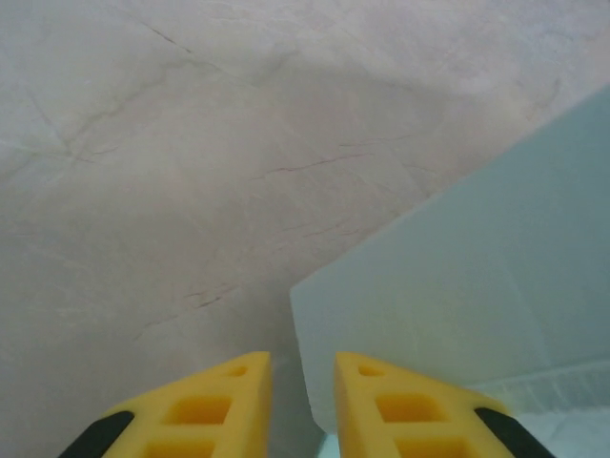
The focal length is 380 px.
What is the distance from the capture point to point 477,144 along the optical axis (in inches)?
9.72

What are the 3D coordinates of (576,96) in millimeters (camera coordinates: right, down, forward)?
(259, -125, 347)

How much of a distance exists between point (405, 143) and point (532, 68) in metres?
0.201

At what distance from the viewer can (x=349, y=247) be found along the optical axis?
173 millimetres

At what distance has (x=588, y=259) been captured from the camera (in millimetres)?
67

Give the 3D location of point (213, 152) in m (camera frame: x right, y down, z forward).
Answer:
(-0.036, -0.032, 0.155)

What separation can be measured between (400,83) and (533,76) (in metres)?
0.169

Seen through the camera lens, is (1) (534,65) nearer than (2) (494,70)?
No

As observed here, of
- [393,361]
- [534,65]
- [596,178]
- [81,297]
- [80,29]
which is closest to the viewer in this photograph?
[596,178]

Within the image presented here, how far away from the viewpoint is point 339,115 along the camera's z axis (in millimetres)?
195

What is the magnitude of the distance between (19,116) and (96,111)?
0.078 feet

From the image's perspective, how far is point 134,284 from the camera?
0.126 metres

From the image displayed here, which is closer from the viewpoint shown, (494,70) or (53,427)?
(53,427)

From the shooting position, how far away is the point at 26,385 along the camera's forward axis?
106 millimetres

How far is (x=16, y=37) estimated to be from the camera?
132 millimetres

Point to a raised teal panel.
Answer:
(457, 286)

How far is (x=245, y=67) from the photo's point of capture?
0.578ft

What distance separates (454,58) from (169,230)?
0.783 feet
